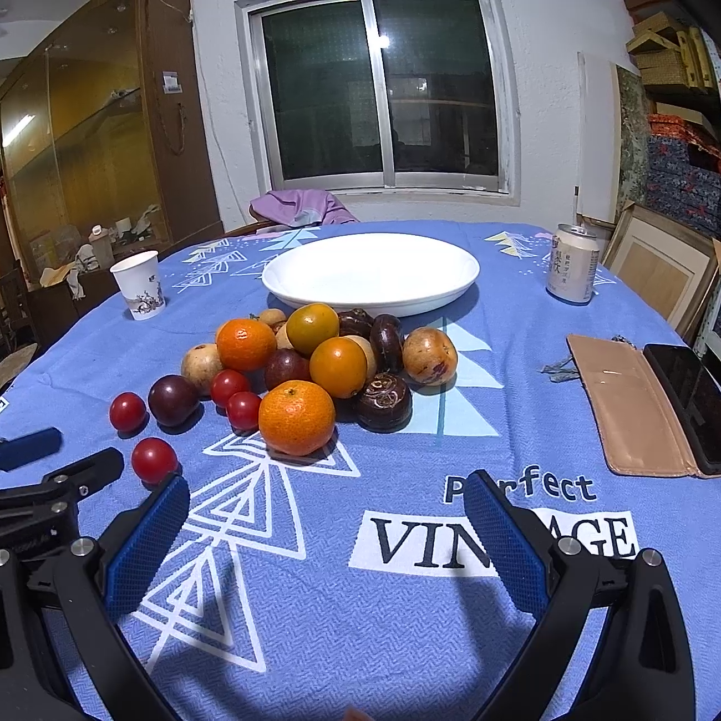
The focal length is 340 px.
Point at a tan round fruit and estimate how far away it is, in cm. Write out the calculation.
Position in the image: (429, 351)
Edge pixels: (430, 327), (430, 385)
Apparent span = 385 - 327 = 58 px
Actual span ≈ 4.2 cm
Depth = focal length × actual span / apparent span = 340 × 4.2 / 58 = 24.6 cm
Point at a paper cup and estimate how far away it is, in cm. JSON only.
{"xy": [136, 274], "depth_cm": 38.7}
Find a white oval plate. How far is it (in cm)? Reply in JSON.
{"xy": [398, 274], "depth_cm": 41.8}
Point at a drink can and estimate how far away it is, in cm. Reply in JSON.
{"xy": [574, 246], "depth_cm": 29.7}
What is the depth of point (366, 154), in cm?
131.8
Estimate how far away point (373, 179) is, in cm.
138.0
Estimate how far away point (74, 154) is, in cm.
112.7
